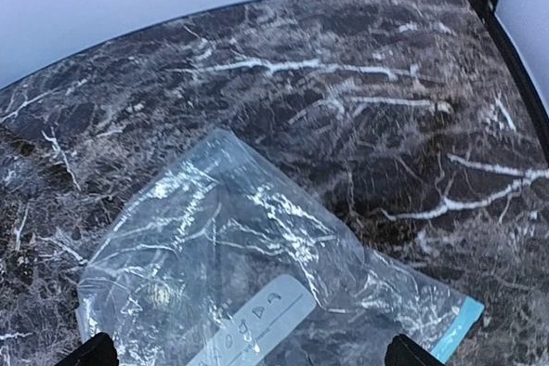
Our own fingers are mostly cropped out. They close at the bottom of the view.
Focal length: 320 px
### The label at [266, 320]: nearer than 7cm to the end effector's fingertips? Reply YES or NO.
NO.

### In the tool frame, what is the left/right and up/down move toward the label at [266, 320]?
Right 1.2cm, then down 10.3cm.

